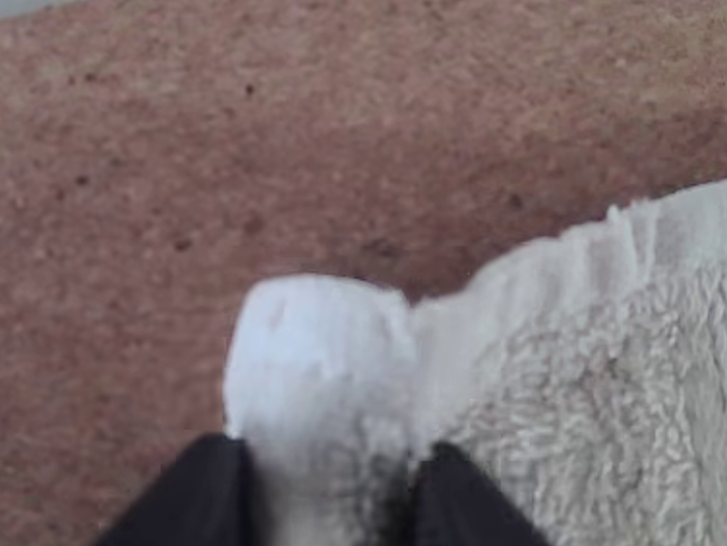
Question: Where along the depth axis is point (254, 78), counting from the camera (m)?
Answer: about 0.109m

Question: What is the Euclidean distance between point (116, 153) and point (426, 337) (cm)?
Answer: about 3.8cm

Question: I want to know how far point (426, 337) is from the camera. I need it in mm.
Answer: about 114mm

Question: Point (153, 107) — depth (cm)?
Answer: about 10.7cm

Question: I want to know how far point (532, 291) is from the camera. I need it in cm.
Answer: about 11.5cm

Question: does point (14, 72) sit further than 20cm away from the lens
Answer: no

